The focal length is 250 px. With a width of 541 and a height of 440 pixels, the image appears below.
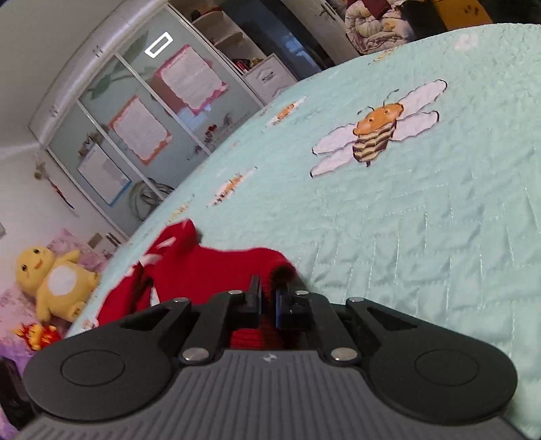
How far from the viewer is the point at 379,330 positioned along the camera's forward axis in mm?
62

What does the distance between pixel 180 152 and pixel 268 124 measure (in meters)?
1.803

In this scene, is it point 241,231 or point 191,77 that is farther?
point 191,77

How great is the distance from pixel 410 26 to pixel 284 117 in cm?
80.6

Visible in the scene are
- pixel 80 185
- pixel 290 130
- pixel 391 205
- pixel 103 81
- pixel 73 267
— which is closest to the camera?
pixel 391 205

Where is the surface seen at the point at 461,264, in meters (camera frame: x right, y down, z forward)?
(0.082, 0.019, 0.086)

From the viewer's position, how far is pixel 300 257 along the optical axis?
0.175m

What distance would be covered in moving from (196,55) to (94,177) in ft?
5.447

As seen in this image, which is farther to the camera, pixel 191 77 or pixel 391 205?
pixel 191 77

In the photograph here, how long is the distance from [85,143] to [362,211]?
2925mm

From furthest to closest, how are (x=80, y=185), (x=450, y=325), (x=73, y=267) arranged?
(x=80, y=185)
(x=73, y=267)
(x=450, y=325)

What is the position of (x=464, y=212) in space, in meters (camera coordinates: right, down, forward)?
(0.098, -0.005, 0.101)

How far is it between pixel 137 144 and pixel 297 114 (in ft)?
7.263

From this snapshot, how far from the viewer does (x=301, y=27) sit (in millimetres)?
2571

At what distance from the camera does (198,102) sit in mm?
2121

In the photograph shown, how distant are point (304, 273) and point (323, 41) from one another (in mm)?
3268

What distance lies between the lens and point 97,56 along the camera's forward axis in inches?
66.38

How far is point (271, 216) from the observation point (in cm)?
25.8

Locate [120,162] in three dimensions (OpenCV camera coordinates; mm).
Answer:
(-1573, -608, 2233)

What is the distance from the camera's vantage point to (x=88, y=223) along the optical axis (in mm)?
2140

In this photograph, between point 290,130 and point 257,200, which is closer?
point 257,200

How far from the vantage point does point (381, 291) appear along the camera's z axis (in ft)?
0.360

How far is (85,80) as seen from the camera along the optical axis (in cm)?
176.6
